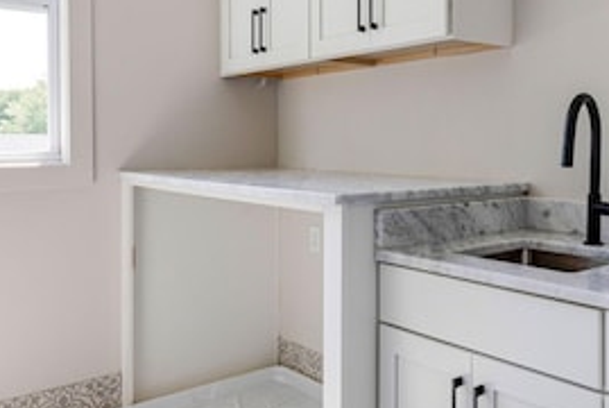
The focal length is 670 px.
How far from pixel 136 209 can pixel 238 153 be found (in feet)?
1.71

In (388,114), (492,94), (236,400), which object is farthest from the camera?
(236,400)

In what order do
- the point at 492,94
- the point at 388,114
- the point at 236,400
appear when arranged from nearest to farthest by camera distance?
the point at 492,94 < the point at 388,114 < the point at 236,400

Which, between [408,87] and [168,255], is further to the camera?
[168,255]

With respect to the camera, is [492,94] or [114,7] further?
[114,7]

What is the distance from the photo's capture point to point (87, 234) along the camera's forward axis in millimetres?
2836

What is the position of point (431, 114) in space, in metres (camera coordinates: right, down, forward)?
(0.45, -0.32, 2.33)

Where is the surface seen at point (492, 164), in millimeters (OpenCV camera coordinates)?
(611, -128, 2106)

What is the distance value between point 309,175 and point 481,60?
0.84m

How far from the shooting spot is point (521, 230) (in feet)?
6.35

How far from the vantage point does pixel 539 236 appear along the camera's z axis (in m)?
1.83

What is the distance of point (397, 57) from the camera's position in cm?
241

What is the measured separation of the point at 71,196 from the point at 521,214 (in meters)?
1.73

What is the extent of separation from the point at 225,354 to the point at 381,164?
115 cm

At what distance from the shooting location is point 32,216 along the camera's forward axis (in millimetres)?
2727

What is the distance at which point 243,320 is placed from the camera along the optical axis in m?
3.16

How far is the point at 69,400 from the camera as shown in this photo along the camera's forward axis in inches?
112

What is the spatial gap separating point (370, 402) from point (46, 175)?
161cm

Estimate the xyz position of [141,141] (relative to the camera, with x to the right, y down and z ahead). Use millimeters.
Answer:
(-639, -265, 2905)

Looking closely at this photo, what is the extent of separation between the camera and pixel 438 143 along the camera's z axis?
231 cm

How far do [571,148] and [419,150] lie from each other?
0.84m

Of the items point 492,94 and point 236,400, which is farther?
point 236,400

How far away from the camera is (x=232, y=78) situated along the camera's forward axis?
311 cm
